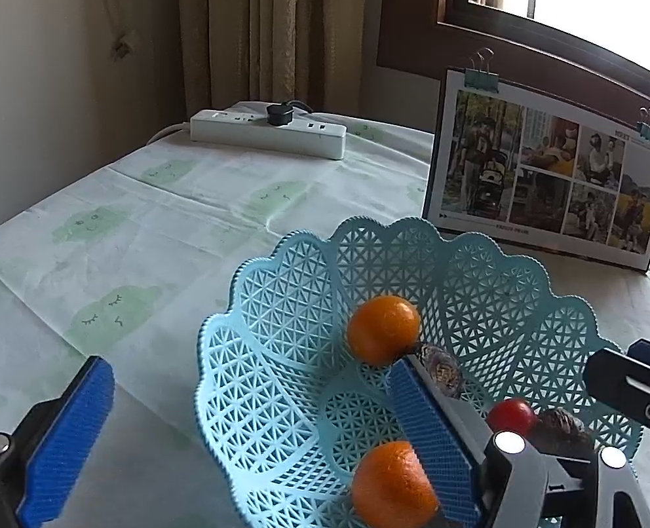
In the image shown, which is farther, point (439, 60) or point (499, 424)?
point (439, 60)

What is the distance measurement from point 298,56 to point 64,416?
734 mm

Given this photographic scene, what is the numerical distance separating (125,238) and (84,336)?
10.5 cm

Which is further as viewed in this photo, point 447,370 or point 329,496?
point 447,370

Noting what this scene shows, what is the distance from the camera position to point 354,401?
0.203 metres

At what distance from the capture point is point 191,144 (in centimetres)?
44.7

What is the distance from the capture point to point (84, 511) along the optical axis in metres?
0.130

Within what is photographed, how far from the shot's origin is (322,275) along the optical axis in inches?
9.13

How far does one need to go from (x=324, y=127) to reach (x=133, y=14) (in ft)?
1.596

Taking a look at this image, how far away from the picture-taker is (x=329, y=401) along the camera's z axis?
20.2 centimetres

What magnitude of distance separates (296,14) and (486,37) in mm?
365

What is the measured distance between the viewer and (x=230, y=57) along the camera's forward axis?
27.62 inches

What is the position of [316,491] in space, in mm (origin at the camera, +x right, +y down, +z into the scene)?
(0, 97, 153)

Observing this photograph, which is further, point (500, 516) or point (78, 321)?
point (78, 321)

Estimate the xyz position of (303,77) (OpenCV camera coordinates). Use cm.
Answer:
(-3.0, -35.3, 70.8)

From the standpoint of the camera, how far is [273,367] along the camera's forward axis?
7.59 inches

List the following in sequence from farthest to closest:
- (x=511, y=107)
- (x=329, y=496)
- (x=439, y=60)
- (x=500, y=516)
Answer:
(x=439, y=60) > (x=511, y=107) > (x=329, y=496) > (x=500, y=516)

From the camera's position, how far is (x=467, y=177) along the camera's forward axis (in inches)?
13.35

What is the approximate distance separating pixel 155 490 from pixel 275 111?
414mm

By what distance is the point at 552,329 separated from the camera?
215 millimetres

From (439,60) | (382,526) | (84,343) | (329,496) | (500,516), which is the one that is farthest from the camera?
(439,60)

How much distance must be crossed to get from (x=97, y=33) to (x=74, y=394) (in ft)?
2.387

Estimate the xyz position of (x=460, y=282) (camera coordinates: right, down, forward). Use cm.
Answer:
(8.8, 1.2, 25.0)
